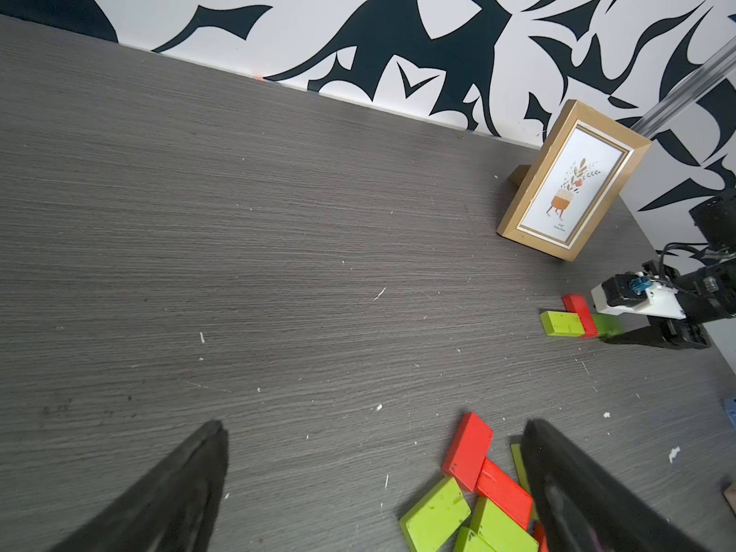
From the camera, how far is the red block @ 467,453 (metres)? 0.298 metres.
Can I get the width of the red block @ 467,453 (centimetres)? 3.5 centimetres.
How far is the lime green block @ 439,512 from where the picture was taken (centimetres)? 26.6 centimetres.
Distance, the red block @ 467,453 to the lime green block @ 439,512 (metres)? 0.056 metres.
